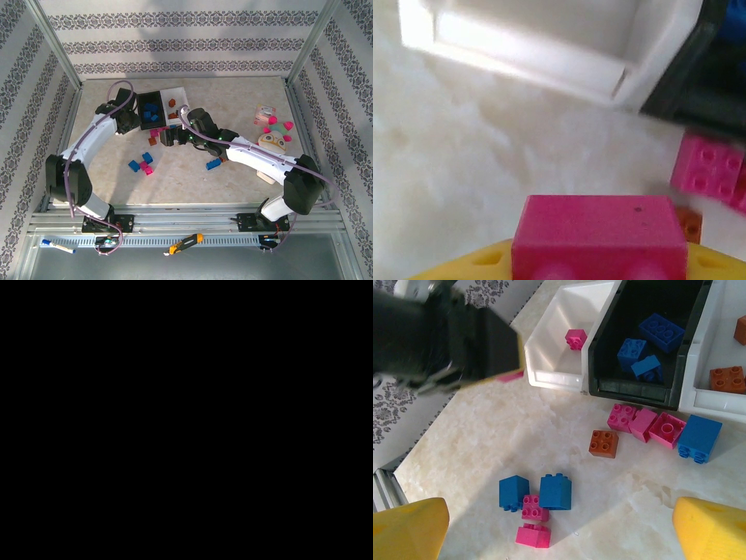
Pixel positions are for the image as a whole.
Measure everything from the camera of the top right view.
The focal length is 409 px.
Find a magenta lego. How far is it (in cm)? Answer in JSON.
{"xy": [598, 248], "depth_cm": 7.0}
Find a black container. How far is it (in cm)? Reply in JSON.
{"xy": [706, 96], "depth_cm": 20.1}
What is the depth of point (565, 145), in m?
0.236
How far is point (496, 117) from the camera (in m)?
0.230
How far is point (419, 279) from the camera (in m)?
0.071
